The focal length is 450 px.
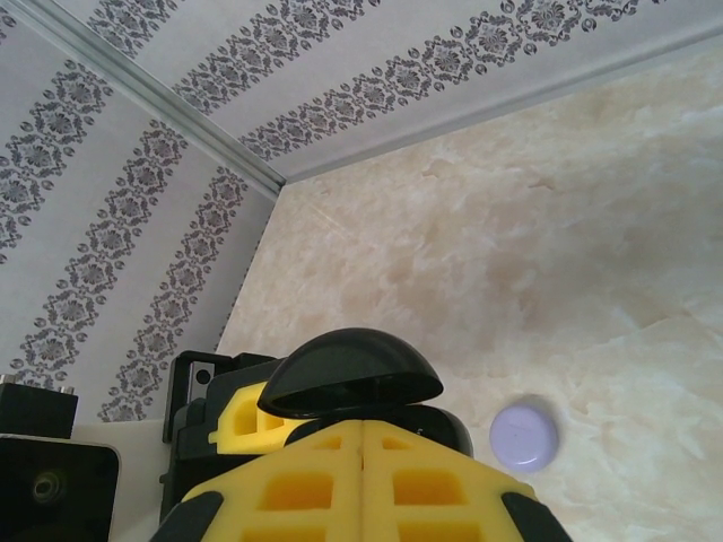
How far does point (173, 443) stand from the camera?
0.503 feet

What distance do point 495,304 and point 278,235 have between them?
447mm

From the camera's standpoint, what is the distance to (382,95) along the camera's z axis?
0.606m

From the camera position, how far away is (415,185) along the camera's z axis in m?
0.574

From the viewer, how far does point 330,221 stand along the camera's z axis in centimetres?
67.0

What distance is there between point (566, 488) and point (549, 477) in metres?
0.013

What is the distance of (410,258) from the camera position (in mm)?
518

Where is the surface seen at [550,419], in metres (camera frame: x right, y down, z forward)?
(0.141, 0.108, 0.331)

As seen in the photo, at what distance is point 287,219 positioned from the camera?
2.505 feet

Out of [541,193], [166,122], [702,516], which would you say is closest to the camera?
[702,516]

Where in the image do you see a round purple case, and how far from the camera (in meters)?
[524, 435], 0.324 meters

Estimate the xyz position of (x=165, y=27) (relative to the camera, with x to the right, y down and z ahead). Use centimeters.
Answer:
(-27.2, -34.3, 60.8)

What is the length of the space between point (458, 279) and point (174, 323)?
1.687 ft

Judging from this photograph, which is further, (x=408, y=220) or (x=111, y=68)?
(x=111, y=68)

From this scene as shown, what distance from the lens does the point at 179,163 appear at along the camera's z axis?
2.526 feet

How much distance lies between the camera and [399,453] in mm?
75

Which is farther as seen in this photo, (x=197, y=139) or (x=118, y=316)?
(x=197, y=139)

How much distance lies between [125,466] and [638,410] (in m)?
0.310
